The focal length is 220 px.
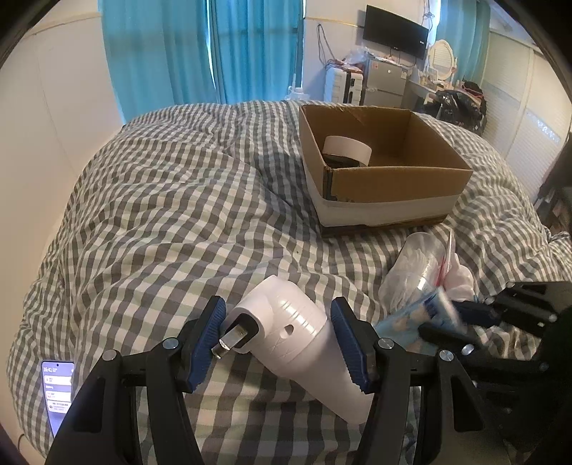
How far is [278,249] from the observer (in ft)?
0.693

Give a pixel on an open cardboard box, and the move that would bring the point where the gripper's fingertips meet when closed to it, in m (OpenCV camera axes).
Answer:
(393,179), offset (0.124, -0.104, 0.072)

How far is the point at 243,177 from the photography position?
300mm

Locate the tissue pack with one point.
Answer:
[404, 322]

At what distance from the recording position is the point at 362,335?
0.083 metres

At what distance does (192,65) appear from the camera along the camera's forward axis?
1.232 m

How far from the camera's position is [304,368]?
0.094m

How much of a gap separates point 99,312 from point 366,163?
0.371 metres

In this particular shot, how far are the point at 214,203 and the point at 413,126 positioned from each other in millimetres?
373

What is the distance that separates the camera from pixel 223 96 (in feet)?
6.310

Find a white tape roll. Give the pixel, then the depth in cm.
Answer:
[349, 147], 28.6 cm

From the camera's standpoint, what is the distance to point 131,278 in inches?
5.68

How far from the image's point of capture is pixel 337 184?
0.208 m

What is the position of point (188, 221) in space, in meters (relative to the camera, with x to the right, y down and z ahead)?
(-0.088, -0.024, 0.204)

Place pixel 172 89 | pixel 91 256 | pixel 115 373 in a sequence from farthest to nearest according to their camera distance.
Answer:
pixel 172 89
pixel 91 256
pixel 115 373

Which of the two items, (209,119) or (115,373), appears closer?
(115,373)

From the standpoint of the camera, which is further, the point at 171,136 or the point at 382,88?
the point at 382,88

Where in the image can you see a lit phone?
(57, 386)

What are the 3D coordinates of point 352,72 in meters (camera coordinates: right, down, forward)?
(0.645, -1.488, 1.376)

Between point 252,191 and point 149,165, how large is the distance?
169 millimetres

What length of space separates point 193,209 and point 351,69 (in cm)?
201.2
